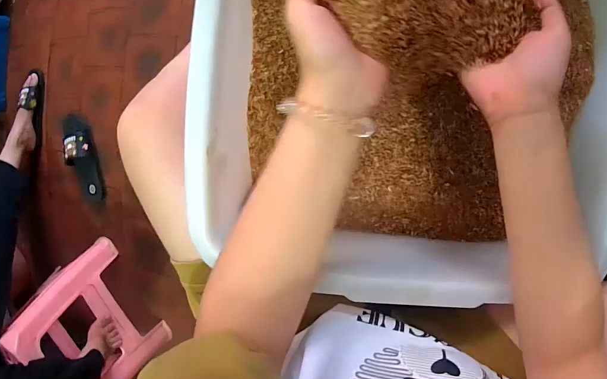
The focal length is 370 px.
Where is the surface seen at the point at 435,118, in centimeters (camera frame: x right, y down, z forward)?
(13.3, -7.3, 35.0)

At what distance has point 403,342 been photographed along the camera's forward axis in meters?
0.296

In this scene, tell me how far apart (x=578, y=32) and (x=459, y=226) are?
248 mm

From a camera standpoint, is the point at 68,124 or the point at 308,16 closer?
the point at 308,16

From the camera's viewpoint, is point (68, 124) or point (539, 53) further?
point (68, 124)

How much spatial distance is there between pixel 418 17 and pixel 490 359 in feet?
1.130

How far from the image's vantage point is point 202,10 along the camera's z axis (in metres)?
0.266

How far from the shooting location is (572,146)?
1.047 ft

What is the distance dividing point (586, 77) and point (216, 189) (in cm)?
38.9

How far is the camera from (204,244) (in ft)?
1.032

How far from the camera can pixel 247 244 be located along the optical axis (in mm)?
254

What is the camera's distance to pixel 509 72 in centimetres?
21.7

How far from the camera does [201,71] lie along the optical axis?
27.9cm

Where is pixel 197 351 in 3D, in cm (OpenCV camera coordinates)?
(-7.6, 11.0, 22.8)

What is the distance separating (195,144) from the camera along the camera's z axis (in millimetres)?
295

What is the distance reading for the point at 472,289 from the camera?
11.31 inches

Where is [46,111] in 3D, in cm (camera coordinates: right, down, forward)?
(-74.2, -21.7, 83.9)

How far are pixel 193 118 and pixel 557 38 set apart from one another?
0.941ft

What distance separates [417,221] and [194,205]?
22.1cm

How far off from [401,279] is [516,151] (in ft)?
0.491
